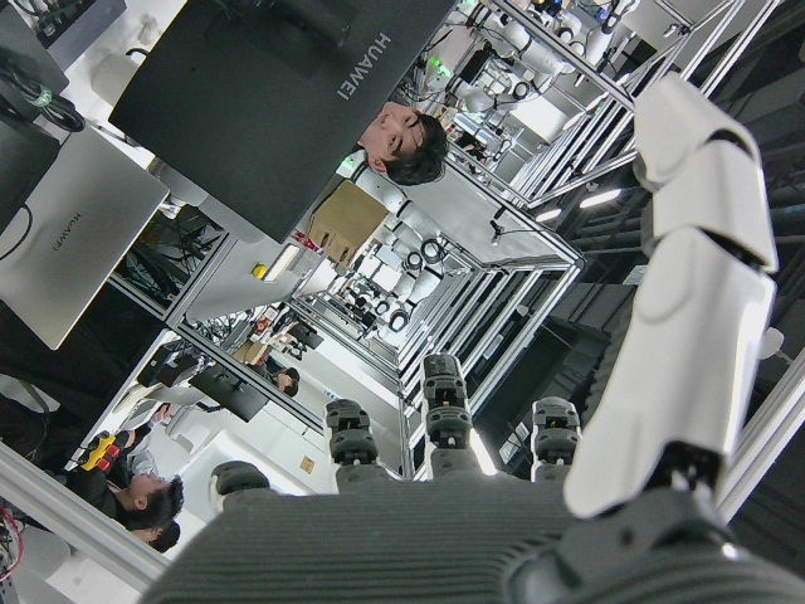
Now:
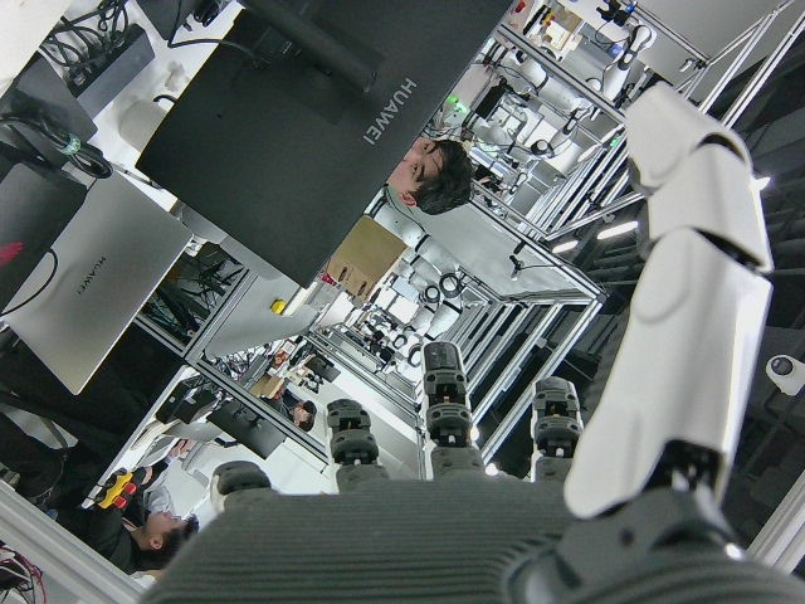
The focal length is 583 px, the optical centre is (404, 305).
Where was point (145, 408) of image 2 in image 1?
[126, 371]
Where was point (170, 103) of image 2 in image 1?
[142, 57]
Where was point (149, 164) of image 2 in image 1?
[122, 118]
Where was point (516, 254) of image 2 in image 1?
[496, 219]
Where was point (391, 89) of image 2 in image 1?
[366, 44]
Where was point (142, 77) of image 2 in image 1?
[114, 29]
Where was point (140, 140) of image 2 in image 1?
[113, 94]
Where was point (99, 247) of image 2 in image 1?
[74, 203]
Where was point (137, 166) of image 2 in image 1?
[111, 121]
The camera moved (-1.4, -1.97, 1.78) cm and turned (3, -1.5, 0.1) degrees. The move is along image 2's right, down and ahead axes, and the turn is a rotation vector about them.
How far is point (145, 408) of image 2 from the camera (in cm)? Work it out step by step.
In image 1: (126, 371)
Lens distortion: small
Without the rotation = (126, 371) rotated by (-3, 1.5, -0.1) degrees = (143, 402)
Disparity in y = 402 - 408 = -6 px, too small to triangulate
Estimated depth ≈ 226.2 cm
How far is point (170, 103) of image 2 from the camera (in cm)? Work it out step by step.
In image 1: (142, 57)
Lens distortion: small
Without the rotation = (142, 57) rotated by (-3, 1.5, -0.1) degrees = (165, 95)
Disparity in y = 95 - 103 = -8 px, too small to triangulate
Estimated depth ≈ 98.5 cm
